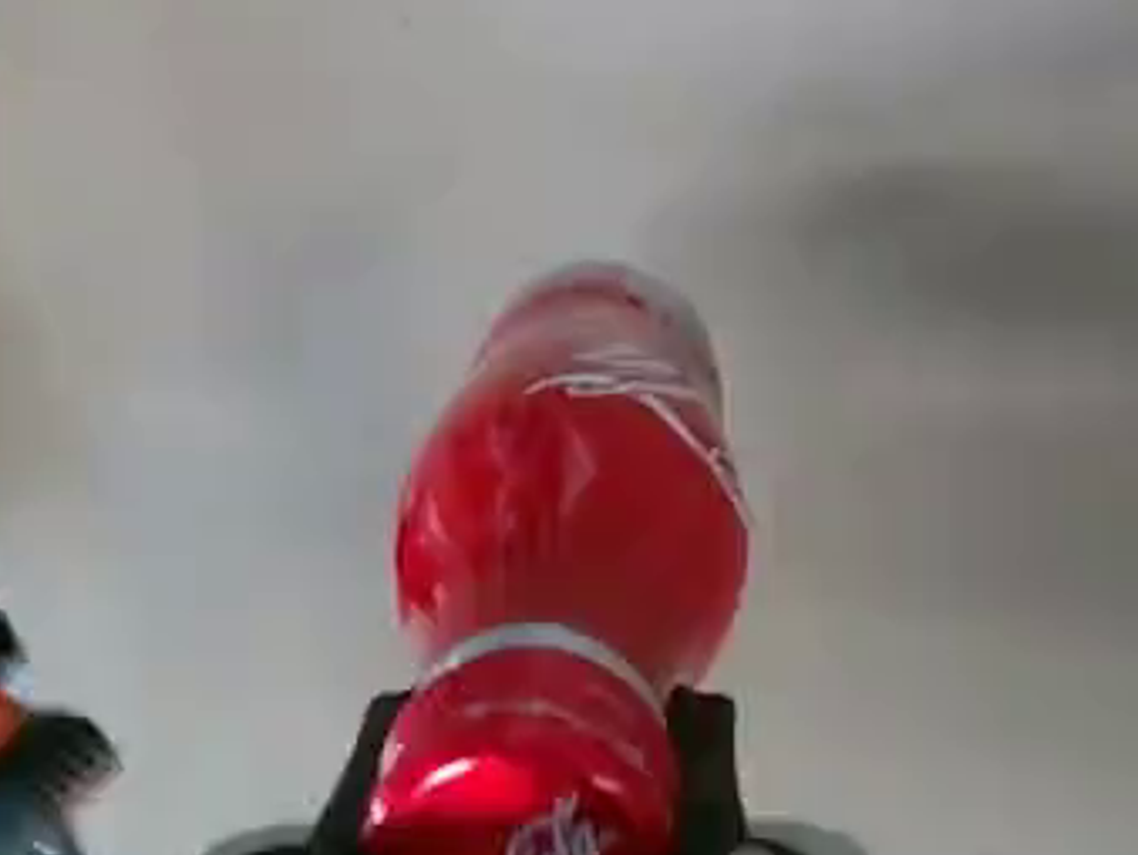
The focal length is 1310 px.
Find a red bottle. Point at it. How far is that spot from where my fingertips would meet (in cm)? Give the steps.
Where the fingertips would meet: at (559, 748), depth ≈ 15.6 cm
Red bottle: at (577, 557), depth ≈ 16.4 cm
Ahead = object depth - fingertip depth = 16.4 - 15.6 = 0.8 cm
Right of the fingertips ≈ 0.2 cm
Down from the fingertips ≈ -2.1 cm
Total distance = sqrt(ahead^2 + right^2 + down^2) = sqrt(0.8^2 + 0.2^2 + (-2.1)^2) = 2.3 cm
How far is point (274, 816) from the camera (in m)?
1.079
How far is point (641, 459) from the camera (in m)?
0.184
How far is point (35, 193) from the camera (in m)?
1.011
